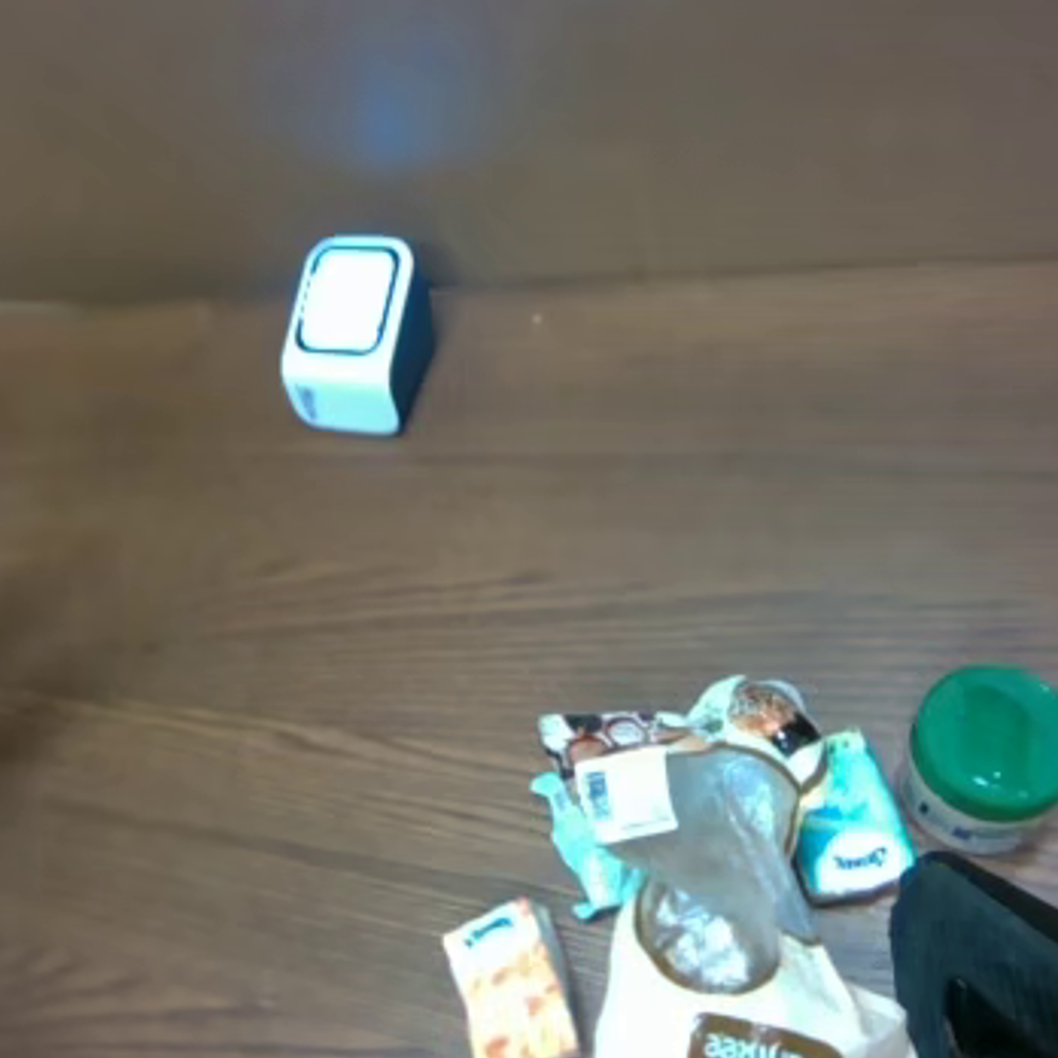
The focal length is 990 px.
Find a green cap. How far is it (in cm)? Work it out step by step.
Location: (995, 728)
Endpoints: (942, 799), (1054, 687)
Apparent span = √((1054 − 942)² + (799 − 687)²) = 158 px
Real span ≈ 7.0 cm
Depth = focal length × real span ÷ apparent span = 990 × 7.0 ÷ 158 = 43.9 cm
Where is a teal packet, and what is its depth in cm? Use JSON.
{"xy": [609, 880], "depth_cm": 51.1}
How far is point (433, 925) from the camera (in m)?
0.547
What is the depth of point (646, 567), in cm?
62.0
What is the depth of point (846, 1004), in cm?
44.2
